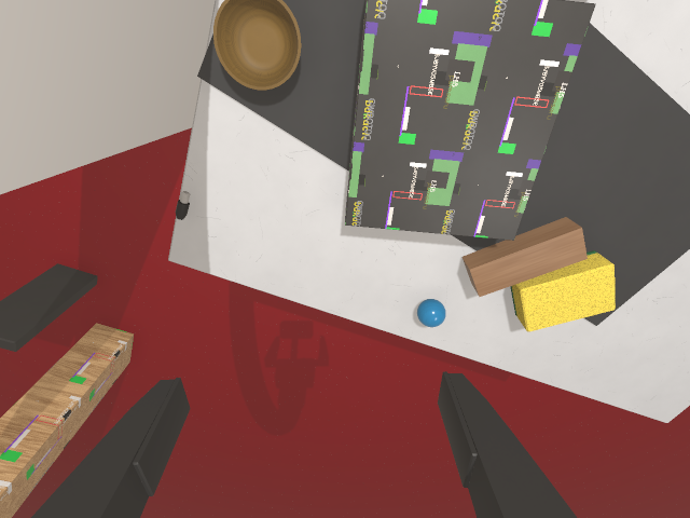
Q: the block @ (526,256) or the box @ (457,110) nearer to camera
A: The box
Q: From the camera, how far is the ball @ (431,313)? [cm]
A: About 47.9 centimetres
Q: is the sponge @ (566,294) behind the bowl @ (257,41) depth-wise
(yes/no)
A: Yes
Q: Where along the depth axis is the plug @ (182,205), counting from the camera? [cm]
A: About 43.5 centimetres
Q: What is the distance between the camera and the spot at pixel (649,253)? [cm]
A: About 47.0 centimetres
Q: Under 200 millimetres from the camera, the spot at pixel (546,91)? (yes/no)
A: No
